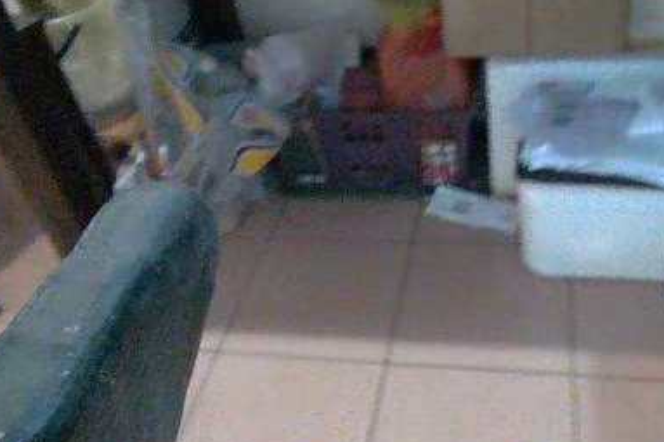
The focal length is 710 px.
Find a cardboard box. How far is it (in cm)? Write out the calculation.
Position in the image: (503, 11)
Endpoints: (442, 9), (628, 9)
Size in the image = 628 - 442 = 186 px
True size ~ 28.1 cm
Distance from the camera = focal length * true size / size in the image = 710 * 28.1 / 186 = 107.3 cm
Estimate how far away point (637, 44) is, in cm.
110.9
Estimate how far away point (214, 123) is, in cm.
113.8
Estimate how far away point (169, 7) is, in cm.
126.4
